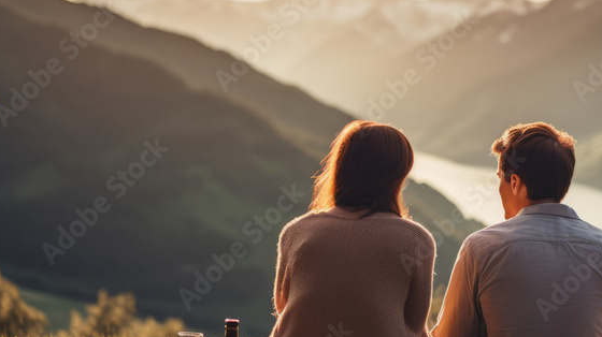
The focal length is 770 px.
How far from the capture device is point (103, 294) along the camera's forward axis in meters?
48.4

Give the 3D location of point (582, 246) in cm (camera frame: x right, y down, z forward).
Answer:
(162, 45, 436)

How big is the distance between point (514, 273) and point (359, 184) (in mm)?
1006

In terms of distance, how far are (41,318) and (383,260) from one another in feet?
145

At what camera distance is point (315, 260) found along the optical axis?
4.21 metres

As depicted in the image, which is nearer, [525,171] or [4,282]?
[525,171]

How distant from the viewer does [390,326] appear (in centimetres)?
418

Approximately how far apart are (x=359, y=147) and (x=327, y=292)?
0.81 m

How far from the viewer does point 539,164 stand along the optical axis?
451 cm

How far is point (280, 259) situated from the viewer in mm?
4345

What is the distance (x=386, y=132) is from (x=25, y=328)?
41.5m

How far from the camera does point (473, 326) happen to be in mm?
4499

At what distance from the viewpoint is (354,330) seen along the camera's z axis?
417 centimetres

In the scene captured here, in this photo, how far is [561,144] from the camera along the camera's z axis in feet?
14.9

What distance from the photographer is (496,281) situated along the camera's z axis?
4.32 metres

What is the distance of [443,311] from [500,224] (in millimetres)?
634

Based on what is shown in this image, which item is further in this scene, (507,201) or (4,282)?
(4,282)

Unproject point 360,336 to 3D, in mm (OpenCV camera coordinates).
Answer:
(325, 911, 4160)

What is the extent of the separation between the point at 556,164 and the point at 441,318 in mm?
1146

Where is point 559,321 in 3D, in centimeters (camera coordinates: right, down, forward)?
(146, 86, 427)
